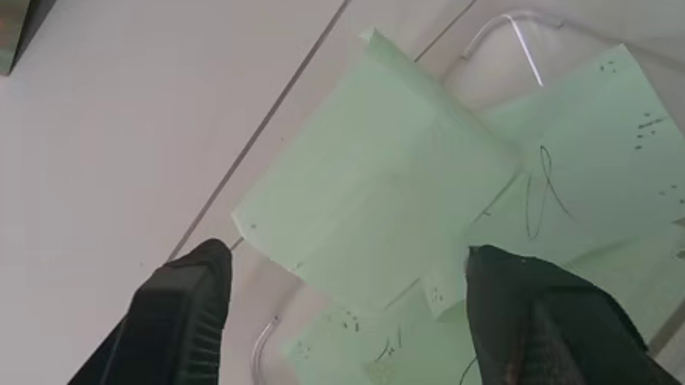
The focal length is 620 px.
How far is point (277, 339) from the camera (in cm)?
20.1
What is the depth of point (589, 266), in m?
0.14
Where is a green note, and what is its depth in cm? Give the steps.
Location: (390, 168)
Edges: (303, 279), (449, 96)
Size in pixels = √((449 - 303)² + (279 - 96)²) = 234 px
Actual size ≈ 6.1 cm
Depth = focal length × actual size / size in pixels = 620 × 6.1 / 234 = 16.2 cm
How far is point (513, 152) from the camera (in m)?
0.16
